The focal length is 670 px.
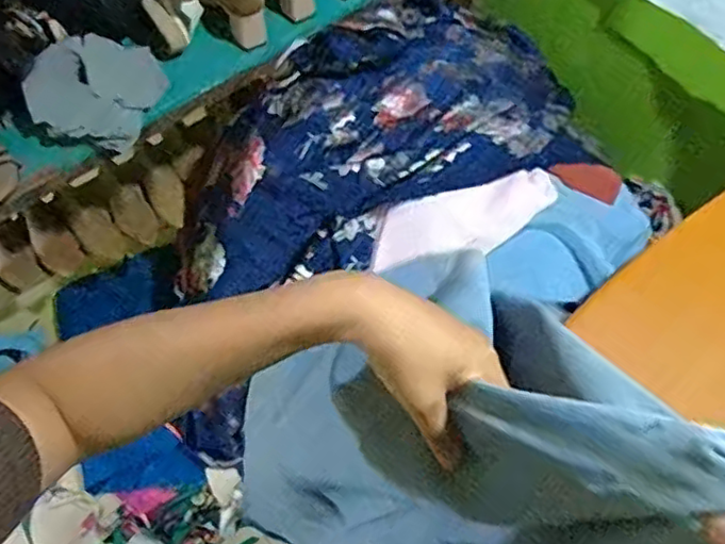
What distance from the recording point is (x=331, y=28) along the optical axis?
107.2 centimetres

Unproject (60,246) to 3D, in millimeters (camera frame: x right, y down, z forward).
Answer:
(-589, -50, 1249)

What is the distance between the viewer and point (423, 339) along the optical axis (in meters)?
0.356

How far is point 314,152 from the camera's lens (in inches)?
40.56

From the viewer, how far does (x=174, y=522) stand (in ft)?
4.015

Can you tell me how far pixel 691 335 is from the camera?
30.84 inches

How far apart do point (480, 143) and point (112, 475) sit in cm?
92.4

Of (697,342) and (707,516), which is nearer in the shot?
(707,516)

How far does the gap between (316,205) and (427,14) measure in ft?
1.486

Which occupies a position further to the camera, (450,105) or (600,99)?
(600,99)

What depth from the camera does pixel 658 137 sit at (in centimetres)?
138.7

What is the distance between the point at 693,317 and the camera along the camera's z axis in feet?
2.615

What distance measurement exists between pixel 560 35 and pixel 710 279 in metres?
0.723

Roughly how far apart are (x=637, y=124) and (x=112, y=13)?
1.022m

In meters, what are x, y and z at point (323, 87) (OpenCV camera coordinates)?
(-0.065, -0.297, 1.075)

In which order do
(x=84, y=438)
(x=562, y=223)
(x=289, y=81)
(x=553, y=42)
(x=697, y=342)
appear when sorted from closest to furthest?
1. (x=84, y=438)
2. (x=697, y=342)
3. (x=562, y=223)
4. (x=289, y=81)
5. (x=553, y=42)

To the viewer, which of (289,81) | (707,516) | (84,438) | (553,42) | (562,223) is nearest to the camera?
(707,516)

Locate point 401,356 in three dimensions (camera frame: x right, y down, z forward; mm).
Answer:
(20, 44, 352)

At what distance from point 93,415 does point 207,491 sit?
956 millimetres

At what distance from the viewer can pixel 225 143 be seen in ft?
3.768

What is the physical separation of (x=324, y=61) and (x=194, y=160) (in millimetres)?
392

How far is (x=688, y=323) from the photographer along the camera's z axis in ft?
2.594

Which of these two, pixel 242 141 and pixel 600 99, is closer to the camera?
pixel 242 141
